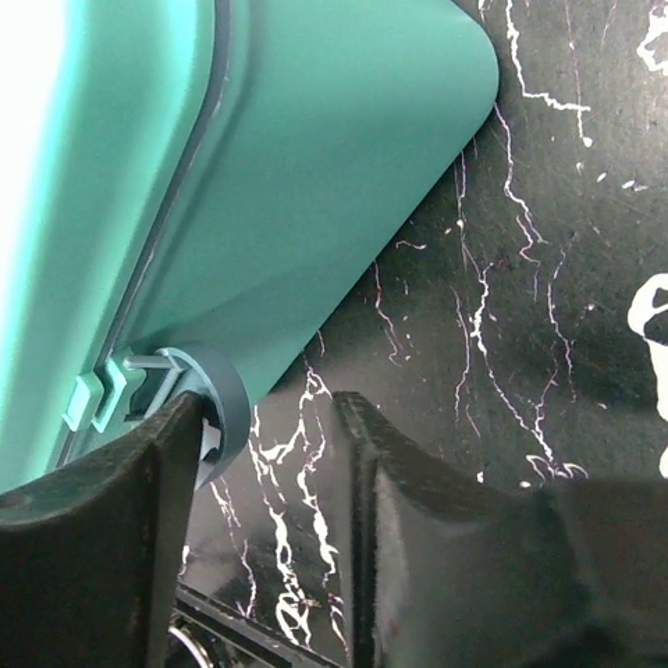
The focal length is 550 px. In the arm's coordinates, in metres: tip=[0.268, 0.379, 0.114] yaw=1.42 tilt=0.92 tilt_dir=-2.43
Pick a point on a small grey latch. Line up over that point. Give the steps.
Small grey latch: at (213, 394)
Going straight down, the gripper lands at: (264, 400)
Error right in the picture: about -0.004 m
Error up in the picture: about 0.005 m
Picture right, in the arm's axes = (cos(yaw), sin(yaw)) = (cos(1.42), sin(1.42)) = (0.150, 0.989)
Picture up, in the arm's axes = (-sin(yaw), cos(yaw)) = (-0.989, 0.150)
Move = error right * picture right + error up * picture up = -0.004 * (0.150, 0.989) + 0.005 * (-0.989, 0.150) = (-0.006, -0.003) m
Goal = tip + move = (0.268, 0.379) + (-0.006, -0.003) = (0.262, 0.376) m
Distance to move = sqrt((-0.006)^2 + (-0.003)^2) = 0.007 m
Already lined up (within 0.02 m)? 0.007 < 0.02, so yes
